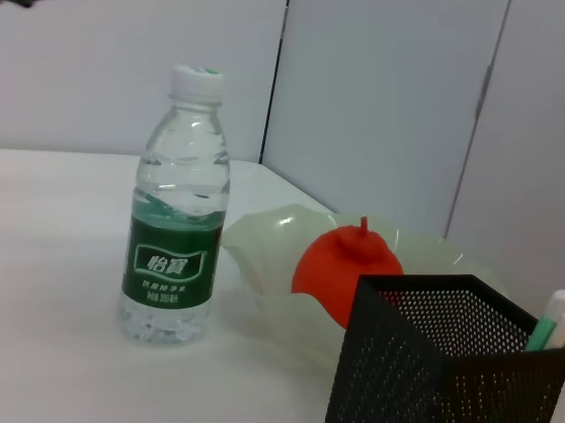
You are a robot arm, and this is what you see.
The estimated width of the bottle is 0.058 m.
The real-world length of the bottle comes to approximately 0.179 m.
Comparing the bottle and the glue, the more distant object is the bottle.
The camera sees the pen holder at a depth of 0.237 m.
